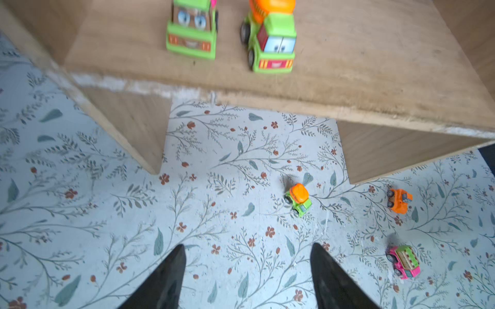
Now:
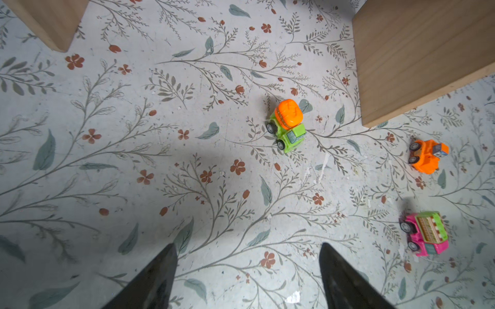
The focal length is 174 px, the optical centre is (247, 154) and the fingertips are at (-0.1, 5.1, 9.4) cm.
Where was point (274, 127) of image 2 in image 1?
[290, 200]
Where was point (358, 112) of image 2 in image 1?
[345, 174]
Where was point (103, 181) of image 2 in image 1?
[192, 256]
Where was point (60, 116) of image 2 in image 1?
[162, 217]
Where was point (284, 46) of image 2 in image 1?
[288, 136]
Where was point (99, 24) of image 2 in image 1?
[174, 149]
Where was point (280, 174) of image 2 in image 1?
[298, 232]
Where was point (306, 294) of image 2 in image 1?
out of view
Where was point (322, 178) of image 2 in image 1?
[326, 229]
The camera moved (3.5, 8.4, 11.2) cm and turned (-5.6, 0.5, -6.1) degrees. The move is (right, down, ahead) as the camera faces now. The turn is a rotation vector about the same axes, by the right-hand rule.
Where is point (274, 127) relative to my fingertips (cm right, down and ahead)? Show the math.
Same point in image 1: (290, 200)
Lens distortion: small, but non-square pixels can throw off triangulation
Estimated depth ~ 20.7 cm
Right of the camera ~ 3.2 cm
Down from the camera ~ -3.0 cm
Offset = (right, down, depth) - fingertips = (3.2, -3.0, 20.7) - (-0.1, 5.1, 9.4) = (3.3, -8.1, 11.3) cm
Between the fingers? no
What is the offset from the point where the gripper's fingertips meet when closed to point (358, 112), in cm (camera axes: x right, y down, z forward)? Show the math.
Same point in image 1: (345, 174)
Lens distortion: small, but non-square pixels can throw off triangulation
Estimated depth ~ 26.2 cm
Right of the camera ~ 16.7 cm
Down from the camera ~ -6.0 cm
Offset = (right, down, depth) - fingertips = (16.7, -6.0, 26.2) - (-0.1, 5.1, 9.4) = (16.8, -11.1, 16.8) cm
Between the fingers? no
